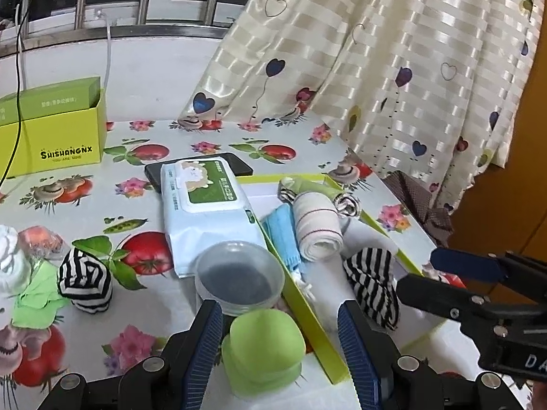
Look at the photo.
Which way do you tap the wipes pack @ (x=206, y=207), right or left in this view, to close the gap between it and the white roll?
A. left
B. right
B
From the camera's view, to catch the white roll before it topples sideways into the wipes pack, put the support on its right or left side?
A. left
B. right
A
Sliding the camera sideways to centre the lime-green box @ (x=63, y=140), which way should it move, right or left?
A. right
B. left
B
